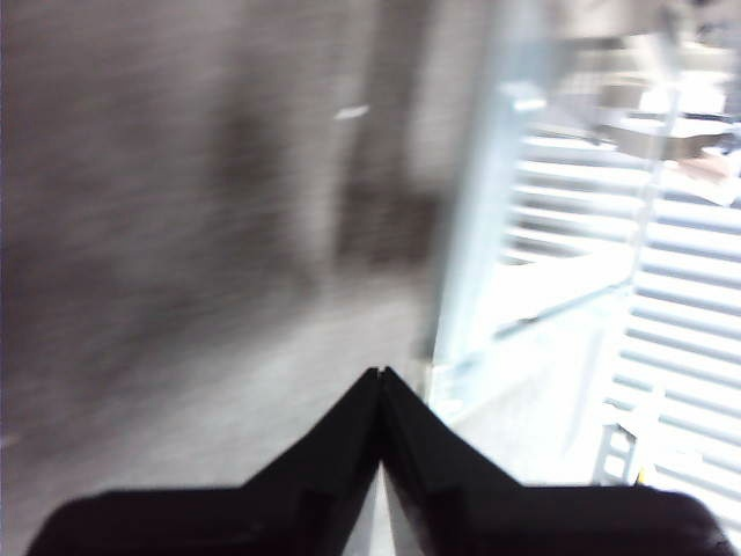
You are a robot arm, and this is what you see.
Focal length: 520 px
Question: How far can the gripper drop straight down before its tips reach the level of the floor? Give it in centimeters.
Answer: 3.5 cm

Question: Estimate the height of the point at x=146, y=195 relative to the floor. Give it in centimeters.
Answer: 0.0 cm

